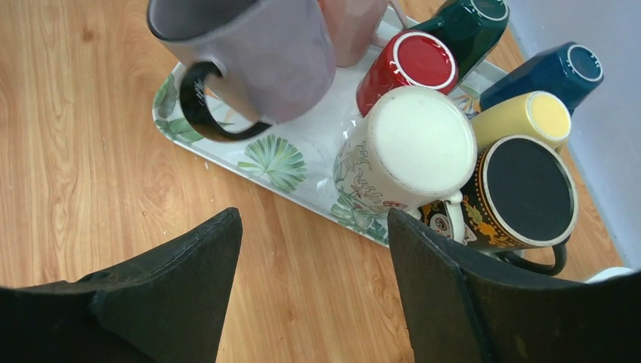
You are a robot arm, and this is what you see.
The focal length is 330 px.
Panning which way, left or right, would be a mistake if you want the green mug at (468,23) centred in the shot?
left
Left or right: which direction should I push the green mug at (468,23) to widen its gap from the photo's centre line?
right
